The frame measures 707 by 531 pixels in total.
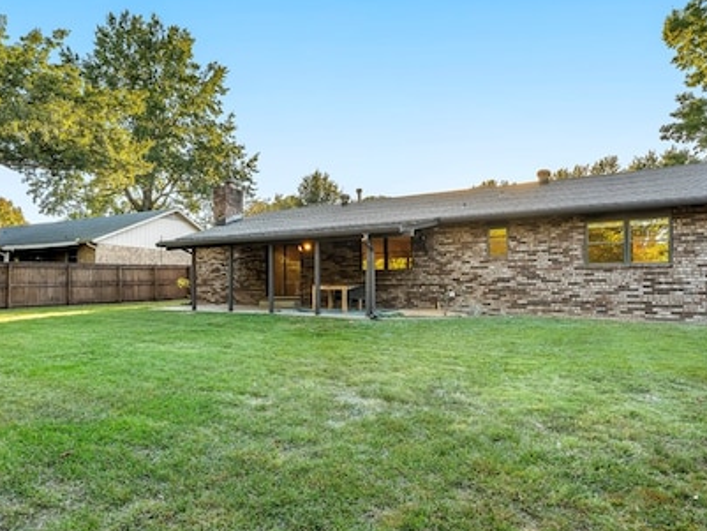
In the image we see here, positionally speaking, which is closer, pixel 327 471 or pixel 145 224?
pixel 327 471

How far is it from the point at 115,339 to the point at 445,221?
8354 millimetres

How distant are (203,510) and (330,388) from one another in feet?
8.49

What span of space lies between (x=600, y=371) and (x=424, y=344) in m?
2.56

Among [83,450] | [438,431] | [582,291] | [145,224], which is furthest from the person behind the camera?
[145,224]

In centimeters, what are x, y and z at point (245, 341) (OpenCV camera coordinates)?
(-187, 131, 794)

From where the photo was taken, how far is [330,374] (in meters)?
5.56

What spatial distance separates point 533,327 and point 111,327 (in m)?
8.65

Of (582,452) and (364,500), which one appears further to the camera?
(582,452)

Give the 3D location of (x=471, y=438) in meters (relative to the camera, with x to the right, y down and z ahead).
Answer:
(0.84, 1.27, 3.52)

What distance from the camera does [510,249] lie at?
12.4m

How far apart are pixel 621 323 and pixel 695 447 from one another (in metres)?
7.44

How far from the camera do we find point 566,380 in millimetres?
5375

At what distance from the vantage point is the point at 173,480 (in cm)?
271

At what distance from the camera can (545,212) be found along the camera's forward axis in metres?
11.6

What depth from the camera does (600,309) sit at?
37.9ft

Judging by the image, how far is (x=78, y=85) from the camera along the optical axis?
53.8 feet

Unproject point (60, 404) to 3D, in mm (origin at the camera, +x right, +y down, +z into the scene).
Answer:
(-2721, 1293, 4102)

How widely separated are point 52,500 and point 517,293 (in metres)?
11.4

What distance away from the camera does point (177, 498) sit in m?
2.50

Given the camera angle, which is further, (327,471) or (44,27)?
(44,27)

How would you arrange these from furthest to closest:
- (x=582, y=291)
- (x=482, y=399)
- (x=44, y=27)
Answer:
(x=44, y=27) → (x=582, y=291) → (x=482, y=399)

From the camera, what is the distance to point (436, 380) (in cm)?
534
